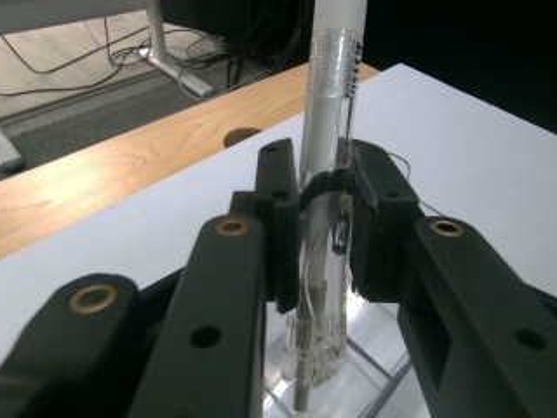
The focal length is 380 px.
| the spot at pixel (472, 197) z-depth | 31.2 cm |
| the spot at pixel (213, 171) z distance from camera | 30.7 cm |
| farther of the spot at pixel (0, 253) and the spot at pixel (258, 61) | The spot at pixel (258, 61) |
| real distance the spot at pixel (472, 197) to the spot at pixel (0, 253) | 35.6 cm |
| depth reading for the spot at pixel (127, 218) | 26.4 cm |
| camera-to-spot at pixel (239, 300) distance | 6.1 cm |
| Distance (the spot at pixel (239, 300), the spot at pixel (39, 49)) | 213.4 cm |
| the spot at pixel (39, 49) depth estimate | 174.6 cm |
